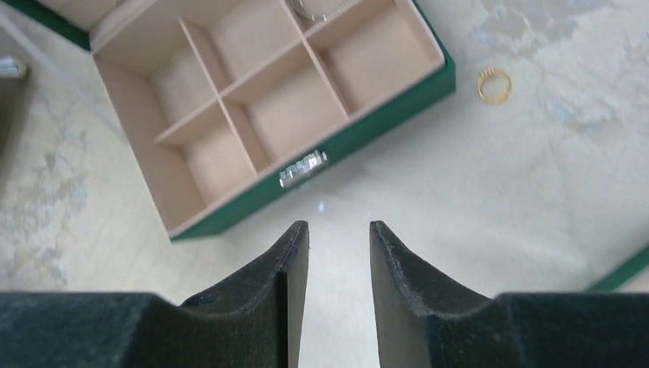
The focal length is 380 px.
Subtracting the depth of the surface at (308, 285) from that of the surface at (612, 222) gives -7 cm.
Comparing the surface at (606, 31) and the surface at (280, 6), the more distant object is the surface at (280, 6).
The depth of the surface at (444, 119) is 27 cm.
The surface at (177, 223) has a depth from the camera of 29 cm.
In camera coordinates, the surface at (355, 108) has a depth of 29 cm.
